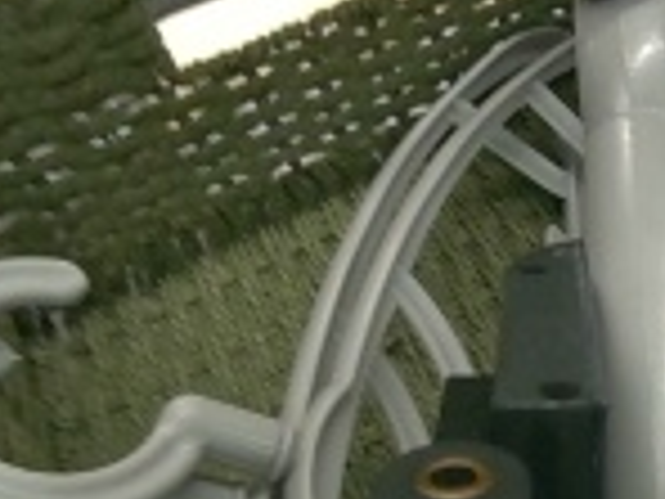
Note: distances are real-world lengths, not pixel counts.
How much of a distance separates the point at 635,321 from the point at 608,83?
0.121ft

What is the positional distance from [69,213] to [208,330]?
0.058 metres

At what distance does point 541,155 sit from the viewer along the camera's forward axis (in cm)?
34.4

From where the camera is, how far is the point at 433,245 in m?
0.348

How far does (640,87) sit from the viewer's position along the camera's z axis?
4.56 inches

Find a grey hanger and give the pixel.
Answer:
(644, 168)

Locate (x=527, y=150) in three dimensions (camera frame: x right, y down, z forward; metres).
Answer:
(0.068, -0.034, 0.333)

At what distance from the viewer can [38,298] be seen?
231 millimetres

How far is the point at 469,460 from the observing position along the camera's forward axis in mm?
74

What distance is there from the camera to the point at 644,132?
0.369 ft

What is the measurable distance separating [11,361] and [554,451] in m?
0.171

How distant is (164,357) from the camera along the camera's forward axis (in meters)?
0.344

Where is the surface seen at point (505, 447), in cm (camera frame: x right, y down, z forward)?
(1.4, 1.6, 7.8)

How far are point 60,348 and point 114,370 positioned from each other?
0.074 ft

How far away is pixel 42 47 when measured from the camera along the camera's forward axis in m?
0.303
